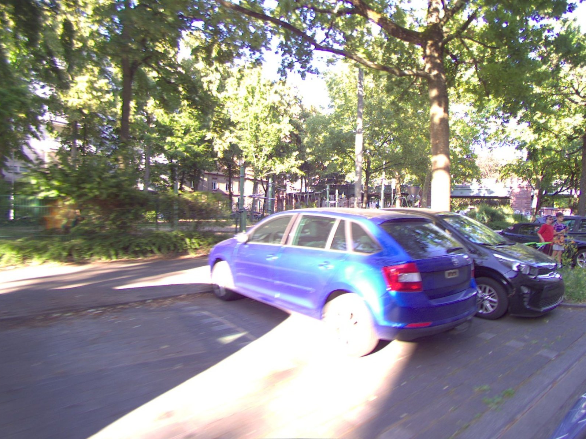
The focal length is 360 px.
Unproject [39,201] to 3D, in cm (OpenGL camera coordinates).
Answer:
(-566, 39, -824)

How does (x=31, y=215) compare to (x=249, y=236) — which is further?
(x=31, y=215)

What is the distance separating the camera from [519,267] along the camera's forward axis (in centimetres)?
491

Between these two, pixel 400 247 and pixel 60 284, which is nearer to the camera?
pixel 400 247

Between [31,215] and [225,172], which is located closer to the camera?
[31,215]

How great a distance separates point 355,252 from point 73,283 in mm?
4805

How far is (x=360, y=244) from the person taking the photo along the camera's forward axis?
146 inches

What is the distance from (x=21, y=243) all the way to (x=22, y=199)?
104 centimetres

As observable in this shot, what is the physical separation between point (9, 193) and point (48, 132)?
119ft

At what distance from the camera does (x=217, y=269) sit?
5862 mm

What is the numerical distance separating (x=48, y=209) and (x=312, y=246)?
7800 mm

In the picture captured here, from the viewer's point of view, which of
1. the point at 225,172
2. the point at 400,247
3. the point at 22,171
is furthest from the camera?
the point at 225,172

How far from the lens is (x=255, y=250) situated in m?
4.99

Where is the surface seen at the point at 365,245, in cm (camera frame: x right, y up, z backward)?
(74, -25, -367)

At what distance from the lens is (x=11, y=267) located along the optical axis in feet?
23.0

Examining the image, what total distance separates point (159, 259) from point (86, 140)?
30.1m

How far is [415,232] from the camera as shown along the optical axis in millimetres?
3729

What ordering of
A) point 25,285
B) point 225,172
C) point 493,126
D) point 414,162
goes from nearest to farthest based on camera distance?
point 25,285
point 414,162
point 493,126
point 225,172

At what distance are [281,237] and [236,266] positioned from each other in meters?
1.11

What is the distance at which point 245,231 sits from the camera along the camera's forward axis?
5.09 m

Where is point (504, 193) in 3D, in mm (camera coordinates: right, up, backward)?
(36194, 4275, -61185)

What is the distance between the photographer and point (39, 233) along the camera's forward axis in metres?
8.70

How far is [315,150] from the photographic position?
23613 millimetres
